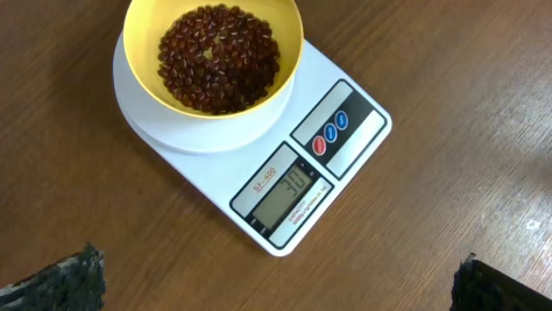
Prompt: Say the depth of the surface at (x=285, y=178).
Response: 30.5 cm.

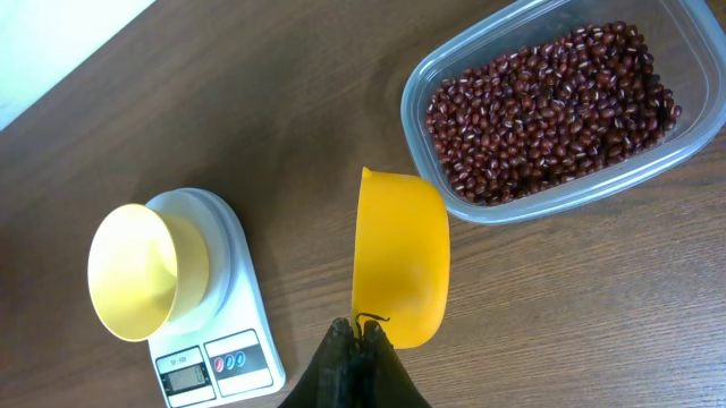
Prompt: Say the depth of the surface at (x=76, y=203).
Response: 50.6 cm.

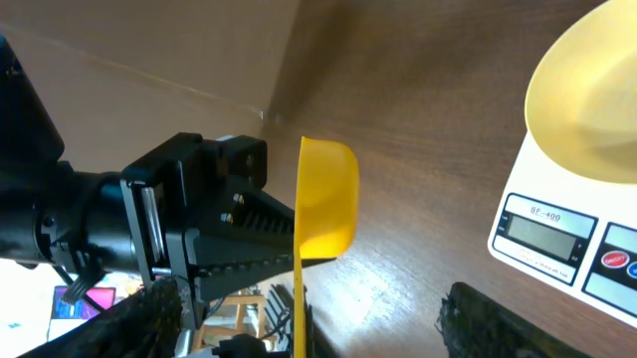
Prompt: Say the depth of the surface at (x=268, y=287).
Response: 69.8 cm.

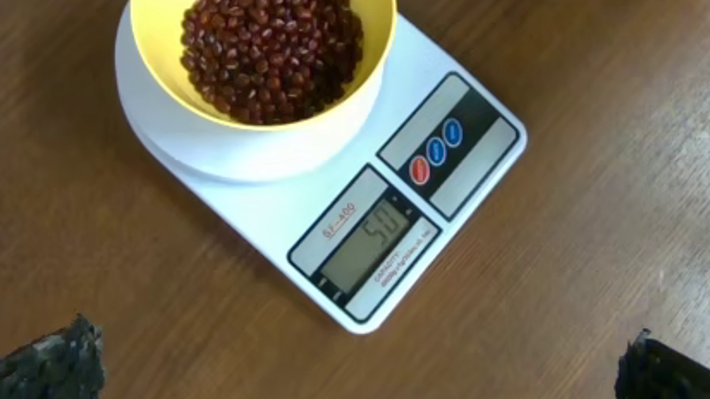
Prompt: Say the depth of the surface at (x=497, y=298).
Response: 32.2 cm.

